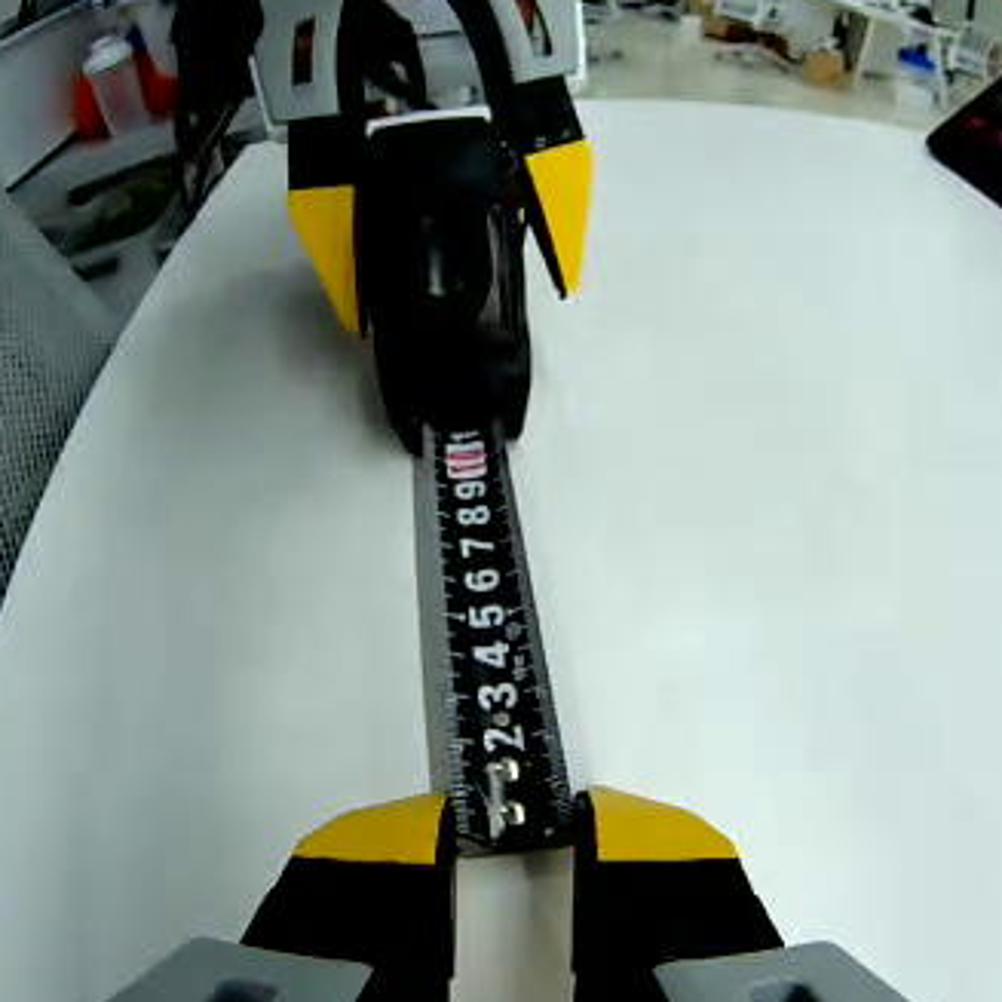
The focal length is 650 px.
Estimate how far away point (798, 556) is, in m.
0.17
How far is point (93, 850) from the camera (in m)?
0.11
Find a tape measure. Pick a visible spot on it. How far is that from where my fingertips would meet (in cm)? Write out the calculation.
Where the fingertips would meet: pixel (535, 766), depth ~ 12.5 cm
Tape measure: pixel (504, 773), depth ~ 12.0 cm
Forward = object depth - fingertip depth = 12.0 - 12.5 = -0.5 cm
Right of the fingertips ~ -0.6 cm
Down from the fingertips ~ -0.1 cm
Distance = sqrt(forward**2 + right**2 + down**2) = sqrt((-0.5)**2 + (-0.6)**2 + (-0.1)**2) = 0.8 cm
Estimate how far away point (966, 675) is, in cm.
14.0
